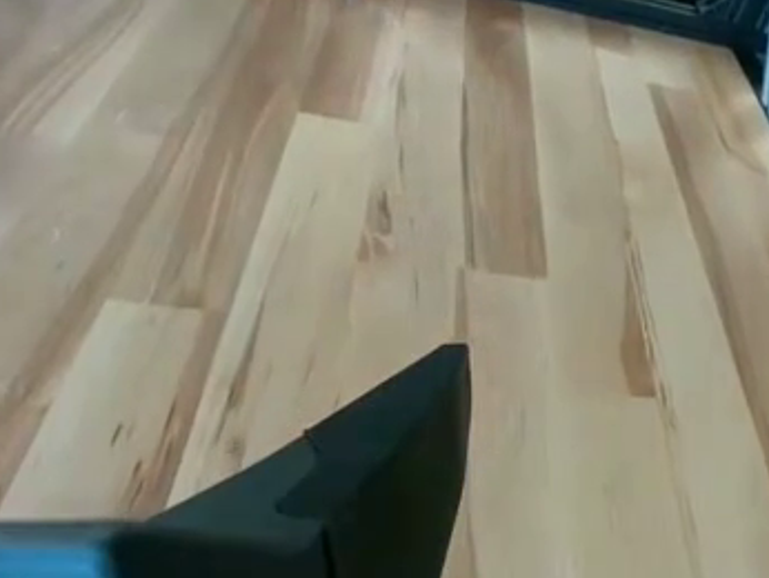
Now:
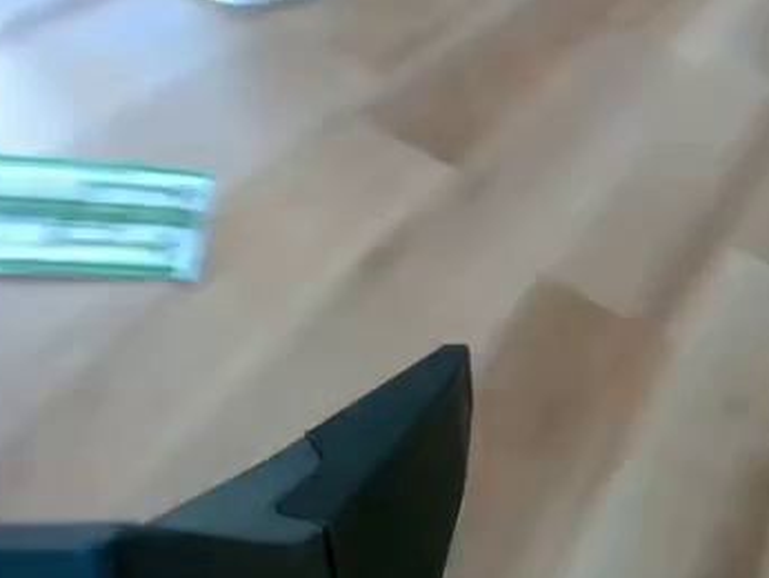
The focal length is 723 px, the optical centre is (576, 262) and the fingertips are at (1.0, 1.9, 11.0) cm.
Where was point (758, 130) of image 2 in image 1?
[139, 185]
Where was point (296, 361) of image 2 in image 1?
out of view
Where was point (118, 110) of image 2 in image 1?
out of view
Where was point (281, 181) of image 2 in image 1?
out of view
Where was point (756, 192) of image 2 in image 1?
[136, 243]
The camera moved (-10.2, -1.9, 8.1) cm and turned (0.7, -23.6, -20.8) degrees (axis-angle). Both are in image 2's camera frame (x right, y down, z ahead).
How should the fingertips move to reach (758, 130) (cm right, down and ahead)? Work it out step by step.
Same point in image 1: (139, 185)
Lens distortion: small
Without the rotation = (139, 185) rotated by (-0.7, 23.6, 20.8) degrees = (520, 122)
Parallax in x = 520 - 758 = -238 px
Pixels from centre = 520 - 576 = -56 px
Depth = (focal length * move right - pixels from centre * move ahead) / parallax = (723 * (-10.2) - (-56) * 8.1) / (-238) = (-7374.6 - (-453.6)) / (-238) = -6921 / (-238) = 29.1 cm
Right of the camera = (x - centre x) * depth / focal length = (758 - 576) * 29.1 / 723 = 7.3 cm
Down from the camera = (y - centre y) * depth / focal length = (130 - 262) * 29.1 / 723 = -5.3 cm
From the fingertips = (right, down, depth) - fingertips = (7.3, -5.3, 29.1) - (1.0, 1.9, 11.0) = (6.3, -7.2, 18.1) cm
Between the fingers? no
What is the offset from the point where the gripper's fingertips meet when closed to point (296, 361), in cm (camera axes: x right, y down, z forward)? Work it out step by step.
Same point in image 1: out of view, so can't triangulate
Depth by eye ≈ 17.7 cm
Right of the camera = (x - centre x) * depth / focal length = (296 - 576) * 17.7 / 723 = -6.9 cm
Down from the camera = (y - centre y) * depth / focal length = (361 - 262) * 17.7 / 723 = 2.4 cm
From the fingertips = (right, down, depth) - fingertips = (-6.9, 2.4, 17.7) - (1.0, 1.9, 11.0) = (-7.9, 0.5, 6.7) cm
Between the fingers? no
